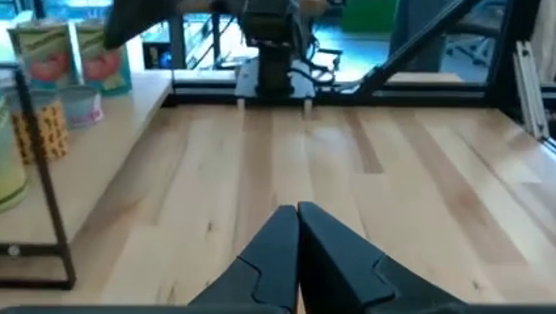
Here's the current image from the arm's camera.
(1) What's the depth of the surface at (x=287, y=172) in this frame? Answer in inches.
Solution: Somewhere near 20.0 in.
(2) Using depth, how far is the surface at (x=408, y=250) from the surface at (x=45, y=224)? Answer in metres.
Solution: The distance is about 0.311 m.
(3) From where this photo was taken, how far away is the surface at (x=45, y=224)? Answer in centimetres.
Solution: The camera is 32.9 cm from the surface at (x=45, y=224).
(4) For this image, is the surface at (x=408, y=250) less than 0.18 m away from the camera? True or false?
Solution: False.
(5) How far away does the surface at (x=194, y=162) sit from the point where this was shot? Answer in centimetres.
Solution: 52.2 cm or so.
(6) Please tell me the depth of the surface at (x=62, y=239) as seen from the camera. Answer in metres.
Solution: 0.310 m from the camera.
